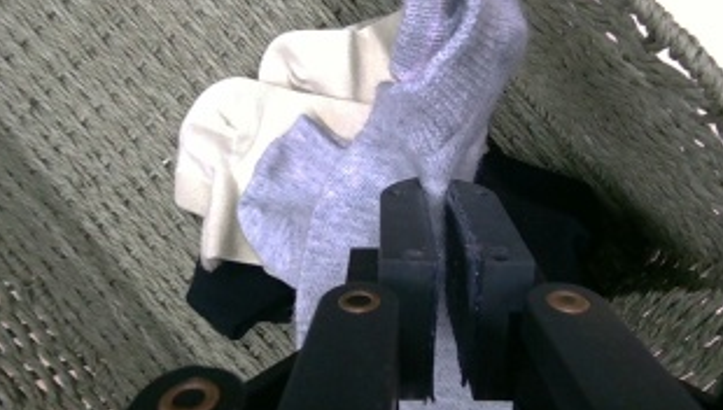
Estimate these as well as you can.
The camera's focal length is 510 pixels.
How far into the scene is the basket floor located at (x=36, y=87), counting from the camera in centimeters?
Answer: 26.9
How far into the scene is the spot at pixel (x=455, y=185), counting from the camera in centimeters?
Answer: 11.6
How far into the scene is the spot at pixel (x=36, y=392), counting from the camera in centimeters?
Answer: 22.7
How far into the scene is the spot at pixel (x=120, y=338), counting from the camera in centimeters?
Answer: 26.5
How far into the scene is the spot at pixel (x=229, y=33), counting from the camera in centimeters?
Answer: 25.8
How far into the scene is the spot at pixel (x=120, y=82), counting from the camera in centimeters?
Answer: 26.4
